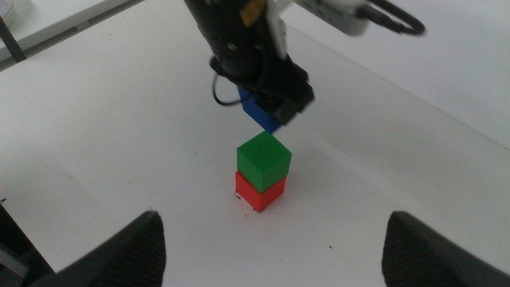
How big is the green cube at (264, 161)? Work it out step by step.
Real size: about 6.6 cm
Edge pixels: (247, 142), (280, 179)
Apparent size = sqrt((280 - 247)^2 + (179 - 142)^2) = 50 px
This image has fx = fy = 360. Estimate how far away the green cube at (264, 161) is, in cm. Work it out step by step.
Depth = focal length * real size / apparent size = 360 * 6.6 / 50 = 47.5 cm
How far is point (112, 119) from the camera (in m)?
0.593
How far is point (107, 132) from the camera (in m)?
0.578
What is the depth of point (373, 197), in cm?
53.6
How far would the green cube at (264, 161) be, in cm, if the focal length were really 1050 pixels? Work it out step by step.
Depth = focal length * real size / apparent size = 1050 * 6.6 / 50 = 138.6 cm
